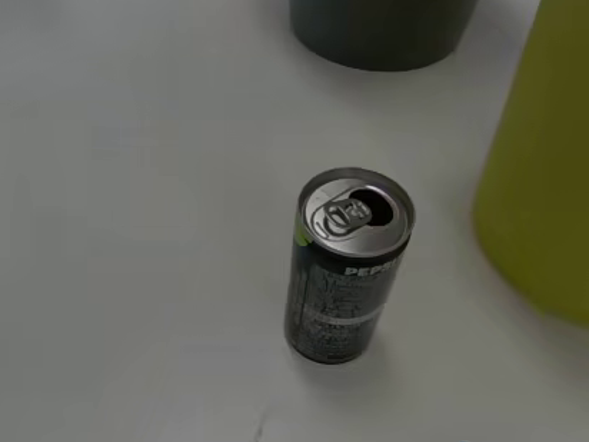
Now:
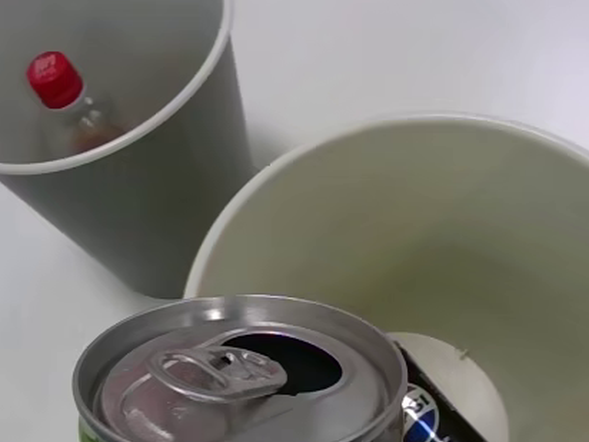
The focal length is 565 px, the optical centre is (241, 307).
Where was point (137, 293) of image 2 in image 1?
[313, 54]
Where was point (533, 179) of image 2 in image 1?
out of view
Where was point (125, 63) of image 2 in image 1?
out of view
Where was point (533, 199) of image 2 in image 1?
out of view
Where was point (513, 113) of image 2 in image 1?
out of view
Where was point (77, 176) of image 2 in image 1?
out of view
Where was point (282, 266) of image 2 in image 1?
out of view
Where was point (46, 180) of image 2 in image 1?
out of view
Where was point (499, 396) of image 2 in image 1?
out of view
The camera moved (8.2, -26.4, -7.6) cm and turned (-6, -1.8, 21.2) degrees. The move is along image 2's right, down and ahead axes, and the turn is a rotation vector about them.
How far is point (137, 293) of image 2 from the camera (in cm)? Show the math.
Same point in image 1: (313, 54)
Lens distortion: small
Corrected for the turn = (313, 54) rotated by (6, 1.8, -21.2) degrees = (222, -33)
Parallax in y = -33 − 293 = -326 px
Pixels from centre = -33 − 307 = -340 px
Depth = (focal length × move down − pixels from centre × move ahead) ÷ parallax = (565 × (-26.4) − (-340) × (-7.6)) ÷ (-326) = (-14916 − 2584) ÷ (-326) = -17500 ÷ (-326) = 53.7 cm
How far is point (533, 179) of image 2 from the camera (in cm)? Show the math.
Same point in image 1: out of view, so can't triangulate
Depth by eye ≈ 26.5 cm
